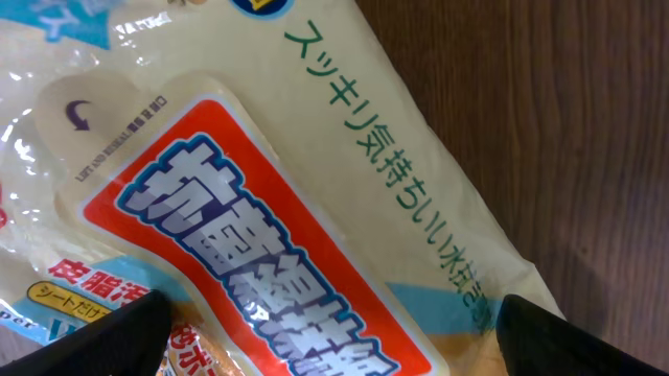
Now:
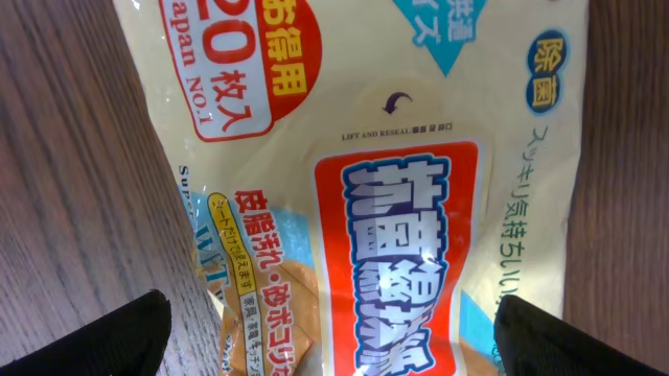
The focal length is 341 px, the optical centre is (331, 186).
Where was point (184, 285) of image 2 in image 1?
hidden
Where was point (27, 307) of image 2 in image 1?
out of view
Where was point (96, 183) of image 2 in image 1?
hidden
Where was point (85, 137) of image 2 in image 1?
hidden
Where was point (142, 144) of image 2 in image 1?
hidden
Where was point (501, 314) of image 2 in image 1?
on the gripper
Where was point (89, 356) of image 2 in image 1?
on the gripper
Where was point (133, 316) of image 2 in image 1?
on the gripper
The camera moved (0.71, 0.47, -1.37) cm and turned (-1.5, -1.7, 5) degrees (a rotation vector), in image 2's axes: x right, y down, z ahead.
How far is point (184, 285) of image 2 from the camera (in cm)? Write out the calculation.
Same point in image 1: hidden, so can't triangulate
Depth: about 12.7 cm
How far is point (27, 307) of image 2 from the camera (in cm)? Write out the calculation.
Same point in image 1: out of view, so can't triangulate
Depth: about 12.4 cm
